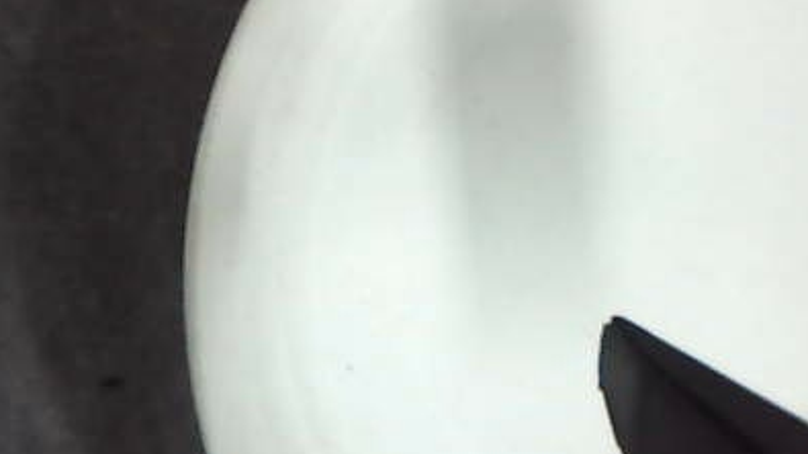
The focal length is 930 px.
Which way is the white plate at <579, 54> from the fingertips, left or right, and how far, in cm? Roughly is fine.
6 to the right
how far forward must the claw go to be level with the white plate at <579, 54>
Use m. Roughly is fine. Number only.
0.07
